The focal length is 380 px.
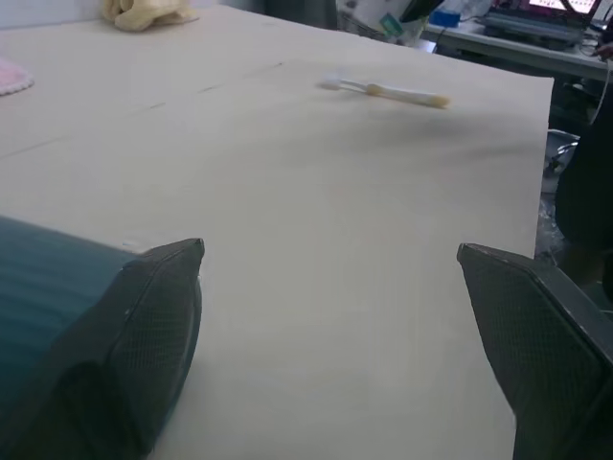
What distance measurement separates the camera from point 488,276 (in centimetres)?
8.5

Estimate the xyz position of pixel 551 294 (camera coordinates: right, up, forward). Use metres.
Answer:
(0.043, -0.011, 0.065)

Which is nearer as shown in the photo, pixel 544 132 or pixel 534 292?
pixel 534 292

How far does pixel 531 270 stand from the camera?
0.072 metres

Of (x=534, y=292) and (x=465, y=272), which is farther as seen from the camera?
(x=465, y=272)

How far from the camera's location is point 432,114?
472 mm

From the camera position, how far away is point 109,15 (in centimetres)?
65.4

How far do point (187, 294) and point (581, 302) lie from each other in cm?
7.9

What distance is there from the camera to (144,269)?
72mm

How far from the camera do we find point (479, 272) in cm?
9.0

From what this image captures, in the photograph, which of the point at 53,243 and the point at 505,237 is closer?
the point at 53,243

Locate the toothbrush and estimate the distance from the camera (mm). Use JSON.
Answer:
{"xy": [383, 91], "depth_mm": 505}

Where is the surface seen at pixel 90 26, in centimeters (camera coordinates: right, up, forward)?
(-38.5, 36.7, 66.5)

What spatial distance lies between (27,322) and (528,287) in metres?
0.126

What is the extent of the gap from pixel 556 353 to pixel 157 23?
831 mm

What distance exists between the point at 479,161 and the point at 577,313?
35.6 centimetres

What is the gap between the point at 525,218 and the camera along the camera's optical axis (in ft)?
0.997

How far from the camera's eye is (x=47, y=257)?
12.2 cm
